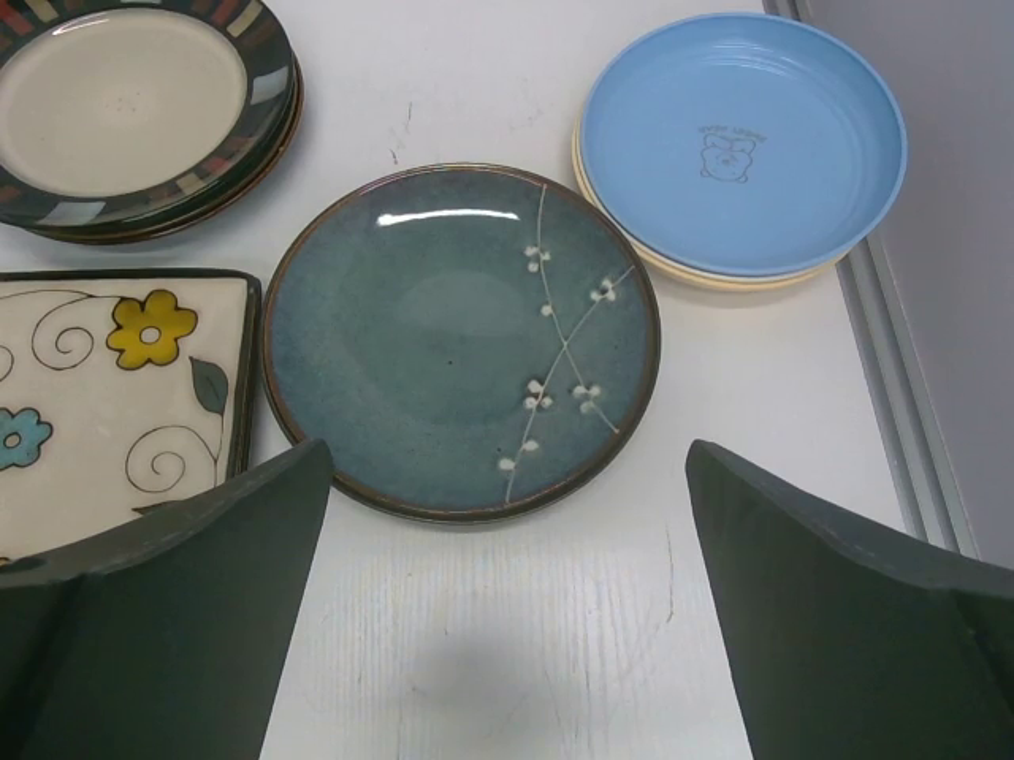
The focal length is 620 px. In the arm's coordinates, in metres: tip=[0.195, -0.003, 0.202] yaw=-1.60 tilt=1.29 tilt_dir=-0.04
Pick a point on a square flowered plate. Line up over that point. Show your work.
Square flowered plate: at (129, 379)
Spot straight below the gripper: (494, 564)
Error right in the picture: about -0.207 m
Error up in the picture: about 0.098 m
Picture right, in the arm's axes = (cos(yaw), sin(yaw)) = (cos(-1.60), sin(-1.60)) = (-0.029, -1.000)
Picture up, in the arm's axes = (-sin(yaw), cos(yaw)) = (1.000, -0.029)
Move = error right * picture right + error up * picture up = -0.207 * (-0.029, -1.000) + 0.098 * (1.000, -0.029) = (0.104, 0.204) m
New position = tip + move = (0.195, -0.003) + (0.104, 0.204) = (0.299, 0.201) m
Length of the move = sqrt(0.104^2 + 0.204^2) = 0.229 m
Lined up already (within 0.02 m)? 0.229 >= 0.02, so no
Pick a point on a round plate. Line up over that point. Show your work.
Round plate: at (463, 328)
Spot straight below the gripper: (494, 564)
Error right in the picture: about -0.019 m
Error up in the picture: about 0.131 m
Picture right, in the arm's axes = (cos(yaw), sin(yaw)) = (cos(-1.60), sin(-1.60)) = (-0.029, -1.000)
Picture up, in the arm's axes = (-sin(yaw), cos(yaw)) = (1.000, -0.029)
Move = error right * picture right + error up * picture up = -0.019 * (-0.029, -1.000) + 0.131 * (1.000, -0.029) = (0.132, 0.015) m
New position = tip + move = (0.195, -0.003) + (0.132, 0.015) = (0.327, 0.012) m
Length of the move = sqrt(0.132^2 + 0.015^2) = 0.133 m
Lined up already (within 0.02 m)? 0.133 >= 0.02, so no
